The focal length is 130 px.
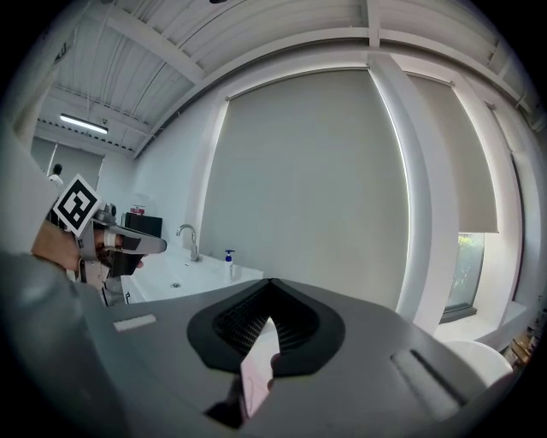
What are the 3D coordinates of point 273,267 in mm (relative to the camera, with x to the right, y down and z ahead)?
(6, 321, 793)

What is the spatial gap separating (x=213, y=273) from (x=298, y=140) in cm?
101.4

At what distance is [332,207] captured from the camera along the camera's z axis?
0.696 metres

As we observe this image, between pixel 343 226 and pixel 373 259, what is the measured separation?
25.5 centimetres

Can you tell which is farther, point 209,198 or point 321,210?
point 209,198

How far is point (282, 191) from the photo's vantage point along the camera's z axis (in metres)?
0.825

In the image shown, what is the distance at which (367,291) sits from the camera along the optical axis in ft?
1.851

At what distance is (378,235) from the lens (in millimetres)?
581

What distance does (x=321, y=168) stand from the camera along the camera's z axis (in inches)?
29.11

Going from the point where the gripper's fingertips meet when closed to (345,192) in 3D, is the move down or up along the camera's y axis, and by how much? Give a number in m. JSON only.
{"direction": "up", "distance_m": 0.191}

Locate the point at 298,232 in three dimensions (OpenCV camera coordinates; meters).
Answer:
(0.159, 0.090, 0.756)

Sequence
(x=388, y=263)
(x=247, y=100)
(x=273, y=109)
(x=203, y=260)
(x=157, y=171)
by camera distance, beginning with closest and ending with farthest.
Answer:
(x=388, y=263) → (x=203, y=260) → (x=273, y=109) → (x=247, y=100) → (x=157, y=171)

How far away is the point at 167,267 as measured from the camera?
0.595 metres

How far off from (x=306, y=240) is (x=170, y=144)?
2.156 m

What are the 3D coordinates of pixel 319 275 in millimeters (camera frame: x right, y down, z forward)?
(271, 338, 680)

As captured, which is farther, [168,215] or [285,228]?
[168,215]

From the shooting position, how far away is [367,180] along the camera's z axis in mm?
630

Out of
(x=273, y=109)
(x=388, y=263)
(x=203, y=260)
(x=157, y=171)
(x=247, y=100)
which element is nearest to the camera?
(x=388, y=263)

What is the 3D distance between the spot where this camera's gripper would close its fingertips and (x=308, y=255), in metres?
0.672

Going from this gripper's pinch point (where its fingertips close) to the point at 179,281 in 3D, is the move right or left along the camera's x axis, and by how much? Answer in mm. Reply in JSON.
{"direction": "left", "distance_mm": 425}

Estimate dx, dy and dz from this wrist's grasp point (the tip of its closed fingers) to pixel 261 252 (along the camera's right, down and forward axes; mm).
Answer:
(-66, 184, 731)

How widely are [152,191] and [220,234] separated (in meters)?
1.535

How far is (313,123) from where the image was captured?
786 mm

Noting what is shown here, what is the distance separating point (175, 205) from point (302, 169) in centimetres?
118.0

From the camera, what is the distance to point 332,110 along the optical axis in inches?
28.93

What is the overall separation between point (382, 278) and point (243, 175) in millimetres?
1145

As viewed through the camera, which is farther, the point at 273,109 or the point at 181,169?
the point at 181,169
